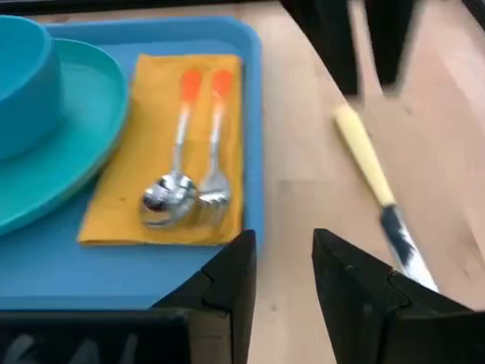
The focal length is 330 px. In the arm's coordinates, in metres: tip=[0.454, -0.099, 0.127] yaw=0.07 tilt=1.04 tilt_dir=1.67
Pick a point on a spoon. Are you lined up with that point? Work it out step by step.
Spoon: at (169, 197)
Where the gripper would land if lowered straight down: (279, 340)
Error right in the picture ~ -0.076 m
Error up in the picture ~ 0.091 m
Picture right, in the arm's axes = (cos(yaw), sin(yaw)) = (cos(0.07), sin(0.07)) = (0.998, 0.070)
Picture up, in the arm's axes = (-sin(yaw), cos(yaw)) = (-0.070, 0.998)
Move = error right * picture right + error up * picture up = -0.076 * (0.998, 0.070) + 0.091 * (-0.070, 0.998) = (-0.082, 0.085) m
Target = tip + move = (0.454, -0.099) + (-0.082, 0.085) = (0.372, -0.014) m
Length of the move = sqrt((-0.082)**2 + 0.085**2) = 0.118 m
Lined up (within 0.02 m)? 0.118 >= 0.02, so no
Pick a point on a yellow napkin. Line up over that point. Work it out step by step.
Yellow napkin: at (142, 159)
Where the gripper would land if lowered straight down: (279, 340)
Error right in the picture ~ -0.112 m
Error up in the picture ~ 0.143 m
Picture right, in the arm's axes = (cos(yaw), sin(yaw)) = (cos(0.07), sin(0.07)) = (0.998, 0.070)
Picture up, in the arm's axes = (-sin(yaw), cos(yaw)) = (-0.070, 0.998)
Move = error right * picture right + error up * picture up = -0.112 * (0.998, 0.070) + 0.143 * (-0.070, 0.998) = (-0.122, 0.135) m
Target = tip + move = (0.454, -0.099) + (-0.122, 0.135) = (0.332, 0.036) m
Length of the move = sqrt((-0.122)**2 + 0.135**2) = 0.182 m
Lined up before moving (within 0.02 m)? 0.182 >= 0.02, so no
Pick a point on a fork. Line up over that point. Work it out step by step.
Fork: at (214, 197)
Where the gripper would land if lowered straight down: (279, 340)
Error right in the picture ~ -0.045 m
Error up in the picture ~ 0.098 m
Picture right, in the arm's axes = (cos(yaw), sin(yaw)) = (cos(0.07), sin(0.07)) = (0.998, 0.070)
Picture up, in the arm's axes = (-sin(yaw), cos(yaw)) = (-0.070, 0.998)
Move = error right * picture right + error up * picture up = -0.045 * (0.998, 0.070) + 0.098 * (-0.070, 0.998) = (-0.052, 0.095) m
Target = tip + move = (0.454, -0.099) + (-0.052, 0.095) = (0.402, -0.004) m
Length of the move = sqrt((-0.052)**2 + 0.095**2) = 0.108 m
Lined up before moving (within 0.02 m)? 0.108 >= 0.02, so no
